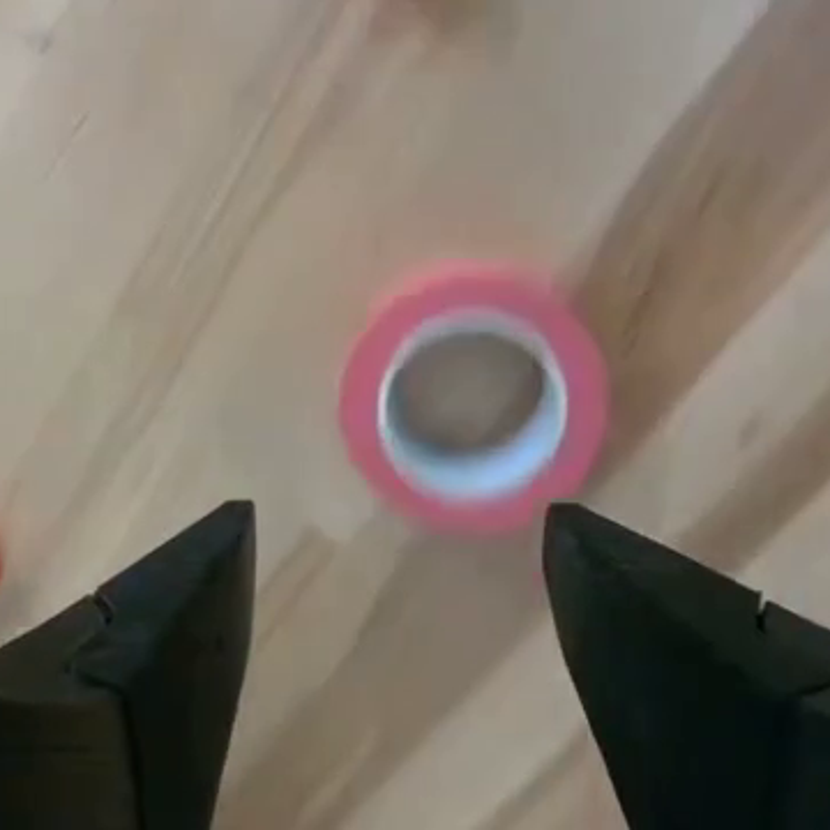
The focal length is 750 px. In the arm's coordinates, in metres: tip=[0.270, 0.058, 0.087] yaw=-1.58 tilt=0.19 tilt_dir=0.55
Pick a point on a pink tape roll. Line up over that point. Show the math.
Pink tape roll: at (476, 400)
Spot straight below the gripper: (408, 449)
Error right in the image ≈ 0.017 m
Error up in the image ≈ 0.008 m
Image right, in the arm's axes = (cos(yaw), sin(yaw)) = (cos(-1.58), sin(-1.58)) = (-0.009, -1.000)
Image up, in the arm's axes = (-sin(yaw), cos(yaw)) = (1.000, -0.009)
Move = error right × image right + error up × image up = 0.017 × (-0.009, -1.000) + 0.008 × (1.000, -0.009) = (0.008, -0.017) m
New position = tip + move = (0.270, 0.058) + (0.008, -0.017) = (0.278, 0.041) m
Length of the move = √(0.008² + (-0.017)²) = 0.019 m
Lined up before the move (within 0.02 m)? 0.019 < 0.02, so yes
